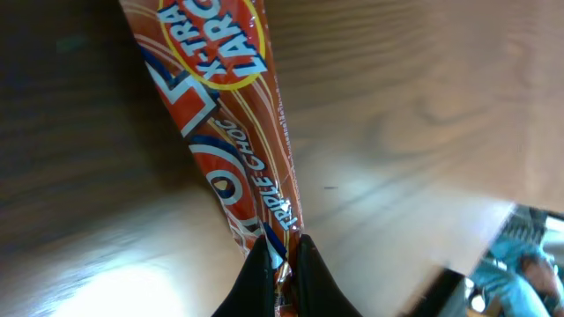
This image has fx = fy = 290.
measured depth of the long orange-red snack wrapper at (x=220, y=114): 8 cm.
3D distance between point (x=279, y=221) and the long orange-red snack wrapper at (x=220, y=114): 3 cm.
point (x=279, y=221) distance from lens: 8 cm.
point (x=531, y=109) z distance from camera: 48 cm.
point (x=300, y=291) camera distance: 7 cm.
